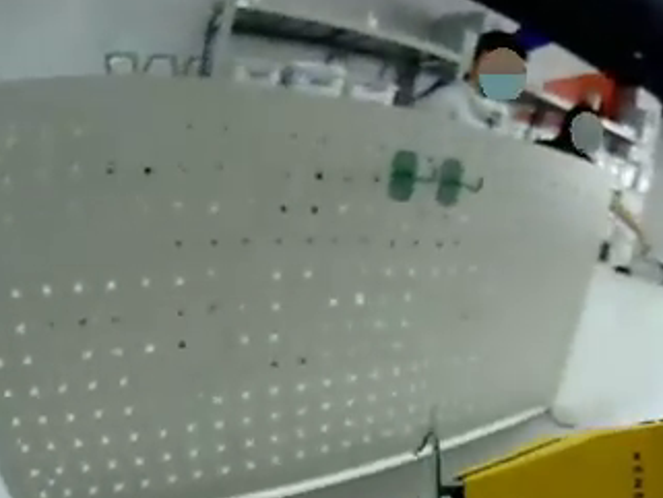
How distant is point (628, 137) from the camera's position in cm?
357.4

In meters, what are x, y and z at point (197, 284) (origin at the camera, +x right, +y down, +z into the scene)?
(-0.100, 0.023, 0.316)

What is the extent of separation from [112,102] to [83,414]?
0.753 feet

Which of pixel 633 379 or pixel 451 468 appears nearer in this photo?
pixel 451 468

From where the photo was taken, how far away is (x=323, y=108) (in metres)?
0.323

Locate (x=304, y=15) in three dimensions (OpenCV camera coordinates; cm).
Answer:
(-20.0, -125.2, 213.2)

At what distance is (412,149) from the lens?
1.193 feet

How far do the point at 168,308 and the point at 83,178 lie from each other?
11.4 centimetres

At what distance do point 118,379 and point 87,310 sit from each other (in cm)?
5.9

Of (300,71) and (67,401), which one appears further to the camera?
(300,71)

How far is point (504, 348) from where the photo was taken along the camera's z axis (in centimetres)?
48.7

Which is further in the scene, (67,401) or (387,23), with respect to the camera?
(387,23)

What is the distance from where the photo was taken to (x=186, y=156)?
0.955 ft

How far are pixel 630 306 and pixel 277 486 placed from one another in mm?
1296

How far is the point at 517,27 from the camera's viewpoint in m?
3.227

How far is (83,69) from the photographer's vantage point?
216.5 cm

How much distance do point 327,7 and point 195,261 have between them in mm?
2889

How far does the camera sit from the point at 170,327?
31.4 centimetres

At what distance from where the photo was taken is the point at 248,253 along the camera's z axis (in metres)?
0.328

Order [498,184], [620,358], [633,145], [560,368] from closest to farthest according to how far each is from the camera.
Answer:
[498,184], [560,368], [620,358], [633,145]

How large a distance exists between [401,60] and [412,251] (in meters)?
2.853

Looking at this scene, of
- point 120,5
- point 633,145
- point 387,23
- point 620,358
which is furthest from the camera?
point 633,145

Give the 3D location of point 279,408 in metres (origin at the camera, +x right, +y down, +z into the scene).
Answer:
(-0.050, 0.139, 0.372)
